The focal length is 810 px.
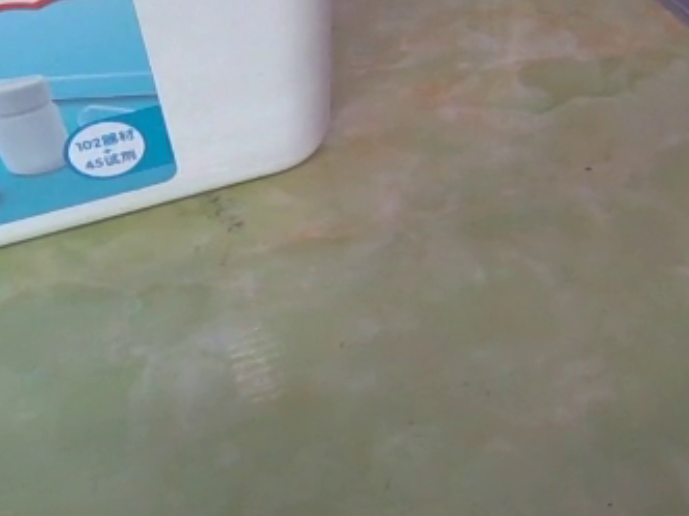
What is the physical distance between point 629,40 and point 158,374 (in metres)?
0.203

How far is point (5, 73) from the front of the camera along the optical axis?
18.4 centimetres

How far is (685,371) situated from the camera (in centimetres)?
19.1

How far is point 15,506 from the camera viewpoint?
0.592ft

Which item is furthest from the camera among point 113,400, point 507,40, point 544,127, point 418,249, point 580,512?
point 507,40

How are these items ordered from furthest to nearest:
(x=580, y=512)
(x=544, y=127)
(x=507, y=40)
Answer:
(x=507, y=40), (x=544, y=127), (x=580, y=512)

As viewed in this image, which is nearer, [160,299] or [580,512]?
[580,512]

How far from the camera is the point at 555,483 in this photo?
0.574 ft

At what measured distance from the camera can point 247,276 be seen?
22.1 cm

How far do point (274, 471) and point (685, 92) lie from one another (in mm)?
186

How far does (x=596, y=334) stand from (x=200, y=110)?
0.381 ft

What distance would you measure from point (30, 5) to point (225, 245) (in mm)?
81

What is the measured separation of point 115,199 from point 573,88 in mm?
153

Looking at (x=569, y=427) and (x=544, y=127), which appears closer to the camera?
(x=569, y=427)

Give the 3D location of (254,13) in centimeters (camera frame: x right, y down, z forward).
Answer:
(-2.1, -5.9, 19.4)

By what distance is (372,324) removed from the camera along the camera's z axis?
0.207 m

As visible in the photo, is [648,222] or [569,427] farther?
[648,222]

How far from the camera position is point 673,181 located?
0.236 meters

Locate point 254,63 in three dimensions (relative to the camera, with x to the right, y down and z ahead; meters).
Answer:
(-0.022, -0.049, 0.205)

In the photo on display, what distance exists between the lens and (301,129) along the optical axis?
23.2 centimetres

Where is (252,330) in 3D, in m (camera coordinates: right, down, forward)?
(-0.023, 0.018, 0.208)

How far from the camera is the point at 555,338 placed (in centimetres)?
20.0

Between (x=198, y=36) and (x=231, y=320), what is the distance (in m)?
0.071
